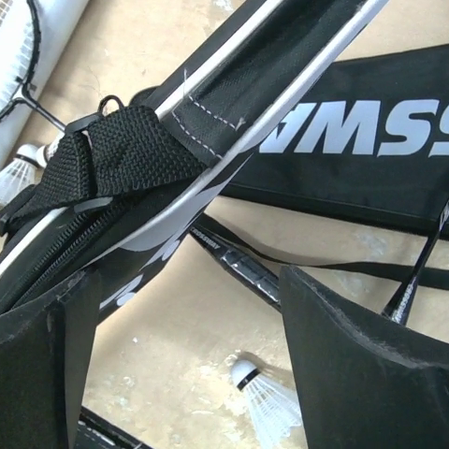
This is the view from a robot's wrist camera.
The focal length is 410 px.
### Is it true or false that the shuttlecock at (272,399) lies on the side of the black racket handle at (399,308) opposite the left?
false

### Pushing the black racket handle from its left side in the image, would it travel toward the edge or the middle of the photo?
the edge

